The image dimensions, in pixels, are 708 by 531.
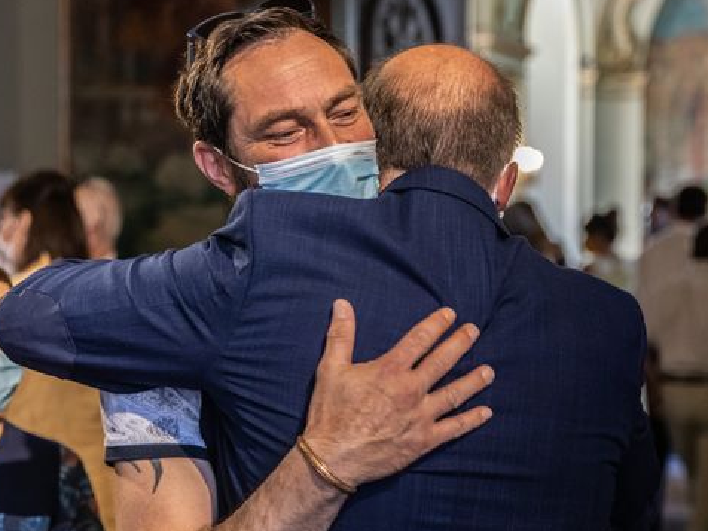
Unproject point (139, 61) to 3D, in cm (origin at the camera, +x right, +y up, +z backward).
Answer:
(-120, 114, -771)

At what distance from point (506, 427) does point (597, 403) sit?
0.52ft

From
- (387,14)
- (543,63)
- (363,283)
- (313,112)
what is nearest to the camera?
(363,283)

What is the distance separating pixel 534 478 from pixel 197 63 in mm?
826

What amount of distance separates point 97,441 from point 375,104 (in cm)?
222

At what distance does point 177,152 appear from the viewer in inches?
304

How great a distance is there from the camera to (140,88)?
7.74 meters

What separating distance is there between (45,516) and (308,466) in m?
1.12

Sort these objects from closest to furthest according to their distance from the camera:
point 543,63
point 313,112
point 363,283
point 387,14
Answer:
point 363,283
point 313,112
point 387,14
point 543,63

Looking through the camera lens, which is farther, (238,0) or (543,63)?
(543,63)

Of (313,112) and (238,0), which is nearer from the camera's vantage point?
(313,112)

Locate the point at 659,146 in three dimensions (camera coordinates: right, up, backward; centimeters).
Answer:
(380, 148, -1729)

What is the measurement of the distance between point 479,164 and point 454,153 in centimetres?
4

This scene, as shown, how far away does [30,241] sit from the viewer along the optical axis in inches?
169

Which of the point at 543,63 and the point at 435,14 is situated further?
the point at 543,63

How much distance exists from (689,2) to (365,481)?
16207mm

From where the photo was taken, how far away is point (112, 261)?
1.88m

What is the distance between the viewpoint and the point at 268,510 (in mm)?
1710

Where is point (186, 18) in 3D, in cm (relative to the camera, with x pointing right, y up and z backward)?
(-91, 134, -748)

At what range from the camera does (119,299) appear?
1759 mm

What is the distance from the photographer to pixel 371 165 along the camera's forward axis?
6.71 feet

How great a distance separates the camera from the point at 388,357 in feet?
5.61

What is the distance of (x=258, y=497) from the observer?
5.67 ft
